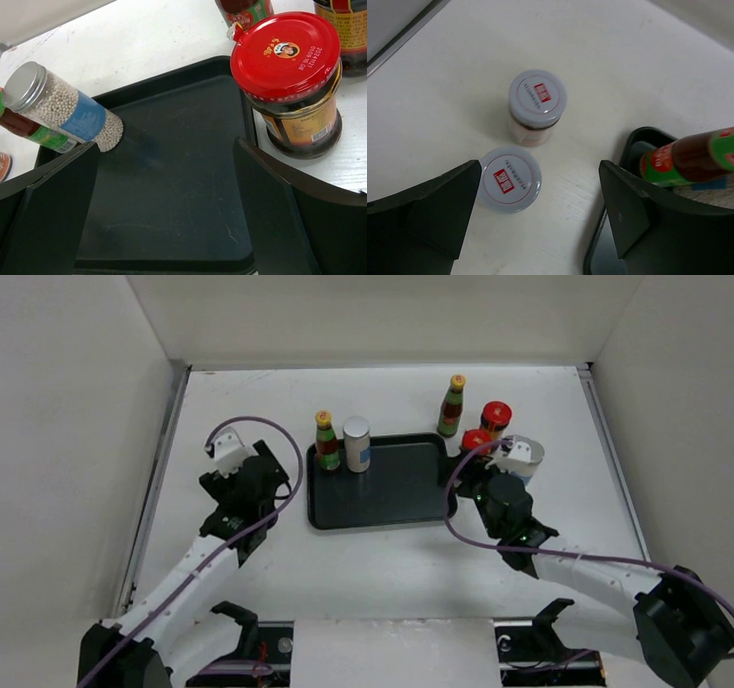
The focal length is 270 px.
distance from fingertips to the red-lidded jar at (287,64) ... 9 cm
